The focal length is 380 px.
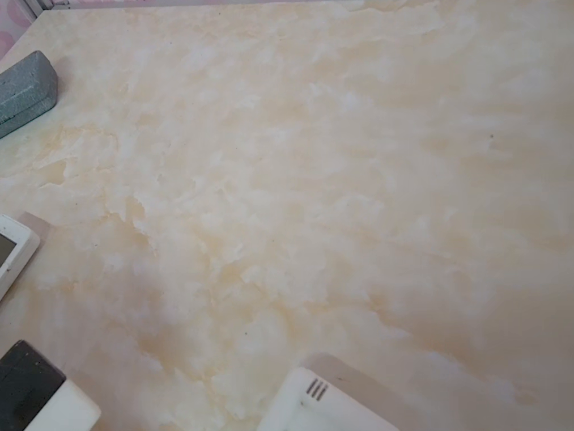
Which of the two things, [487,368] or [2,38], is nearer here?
[487,368]

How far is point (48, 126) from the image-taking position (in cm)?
35.6

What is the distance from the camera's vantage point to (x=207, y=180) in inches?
10.72

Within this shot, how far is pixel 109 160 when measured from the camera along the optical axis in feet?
1.01

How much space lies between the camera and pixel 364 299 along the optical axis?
208 millimetres

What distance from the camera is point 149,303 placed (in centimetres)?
22.7

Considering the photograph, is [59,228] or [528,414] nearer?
[528,414]

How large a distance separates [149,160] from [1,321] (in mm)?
164

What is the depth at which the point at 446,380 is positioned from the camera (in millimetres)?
184

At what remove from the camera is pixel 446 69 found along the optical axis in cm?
28.0

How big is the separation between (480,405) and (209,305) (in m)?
0.13

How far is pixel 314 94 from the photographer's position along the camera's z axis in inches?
11.57

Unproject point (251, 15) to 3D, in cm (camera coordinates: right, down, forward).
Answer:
(-3.7, -17.2, 36.6)

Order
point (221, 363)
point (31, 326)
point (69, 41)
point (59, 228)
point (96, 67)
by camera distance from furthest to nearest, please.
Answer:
point (69, 41), point (96, 67), point (59, 228), point (31, 326), point (221, 363)

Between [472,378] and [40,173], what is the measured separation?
352 mm

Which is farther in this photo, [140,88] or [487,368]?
[140,88]

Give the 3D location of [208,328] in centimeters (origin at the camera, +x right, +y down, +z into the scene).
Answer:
(-4.6, 6.1, 21.2)

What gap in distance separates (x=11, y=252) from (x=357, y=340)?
252 mm

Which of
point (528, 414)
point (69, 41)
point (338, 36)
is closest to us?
point (528, 414)

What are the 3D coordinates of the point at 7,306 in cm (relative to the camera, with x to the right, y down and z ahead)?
(-21.2, 6.4, 24.5)

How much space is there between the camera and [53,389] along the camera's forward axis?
0.13 m

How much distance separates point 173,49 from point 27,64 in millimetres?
164

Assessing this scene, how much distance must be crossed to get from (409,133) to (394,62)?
0.06m
